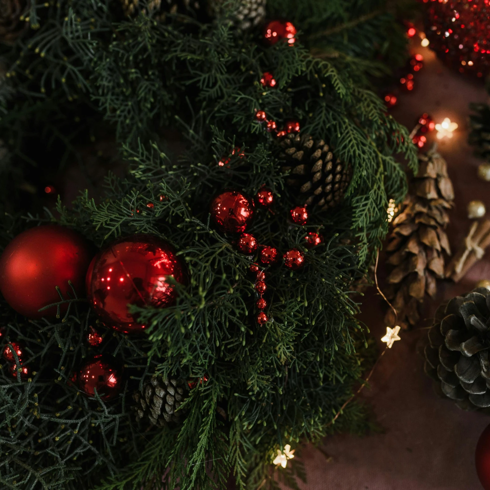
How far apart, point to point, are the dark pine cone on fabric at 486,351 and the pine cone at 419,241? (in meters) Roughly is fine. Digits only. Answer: 0.08
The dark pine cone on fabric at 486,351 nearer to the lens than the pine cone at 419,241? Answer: yes
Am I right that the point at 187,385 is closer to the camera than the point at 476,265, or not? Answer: yes
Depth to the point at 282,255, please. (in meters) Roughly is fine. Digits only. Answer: 0.29
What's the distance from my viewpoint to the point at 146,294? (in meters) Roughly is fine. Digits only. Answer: 0.25
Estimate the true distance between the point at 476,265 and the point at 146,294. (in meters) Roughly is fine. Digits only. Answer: 0.21
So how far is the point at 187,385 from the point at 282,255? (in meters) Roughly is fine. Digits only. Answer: 0.08
